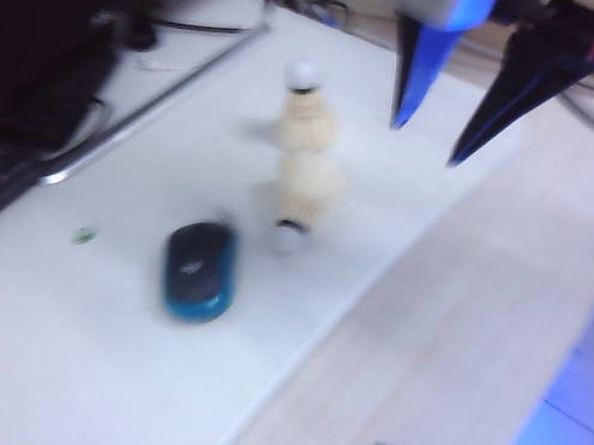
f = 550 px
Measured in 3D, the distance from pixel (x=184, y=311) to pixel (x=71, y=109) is 10.9 inches.
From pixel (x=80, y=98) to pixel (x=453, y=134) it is 15.1 inches.
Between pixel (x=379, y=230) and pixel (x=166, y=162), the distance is 8.9 inches.
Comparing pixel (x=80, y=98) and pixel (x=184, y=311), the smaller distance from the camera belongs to pixel (x=184, y=311).
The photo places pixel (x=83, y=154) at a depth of 21.7 inches.
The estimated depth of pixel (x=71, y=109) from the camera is 22.4 inches.
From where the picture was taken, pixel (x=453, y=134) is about 21.3 inches away.
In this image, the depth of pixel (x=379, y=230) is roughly 18.7 inches.
